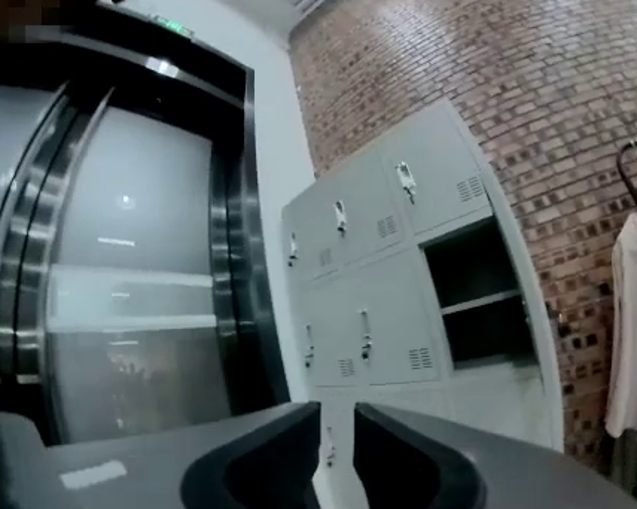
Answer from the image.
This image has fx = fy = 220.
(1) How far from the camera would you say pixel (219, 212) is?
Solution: ~123.3 cm
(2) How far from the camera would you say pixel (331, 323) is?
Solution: ~85.8 cm
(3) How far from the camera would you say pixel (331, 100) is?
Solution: ~183.2 cm
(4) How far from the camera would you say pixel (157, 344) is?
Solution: ~76.5 cm
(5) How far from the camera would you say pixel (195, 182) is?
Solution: ~121.6 cm
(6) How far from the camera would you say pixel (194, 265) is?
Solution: ~102.3 cm
